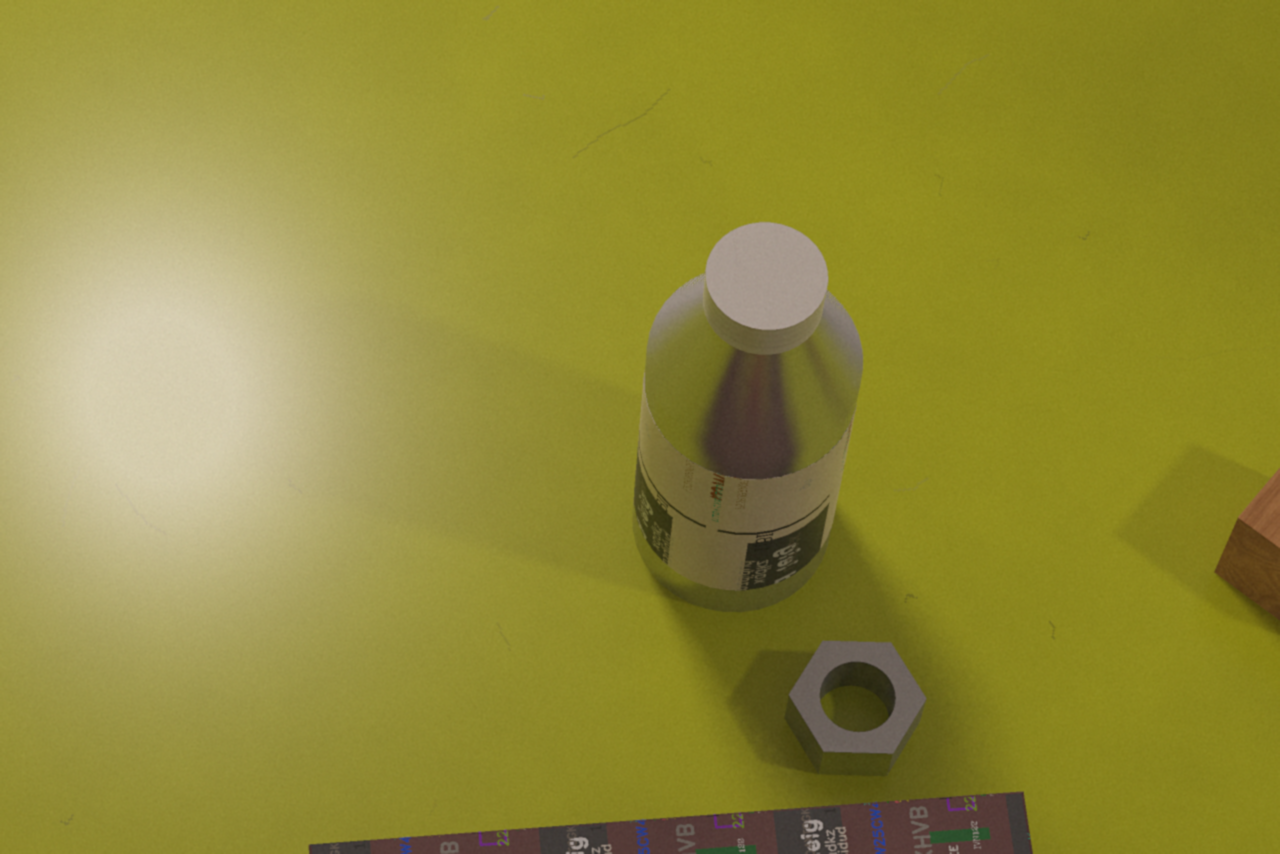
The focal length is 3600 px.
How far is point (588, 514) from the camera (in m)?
1.005
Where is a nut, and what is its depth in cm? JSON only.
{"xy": [870, 675], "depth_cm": 97.6}
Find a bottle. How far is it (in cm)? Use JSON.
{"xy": [745, 423], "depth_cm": 90.0}
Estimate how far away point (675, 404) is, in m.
0.907
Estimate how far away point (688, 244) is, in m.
1.045
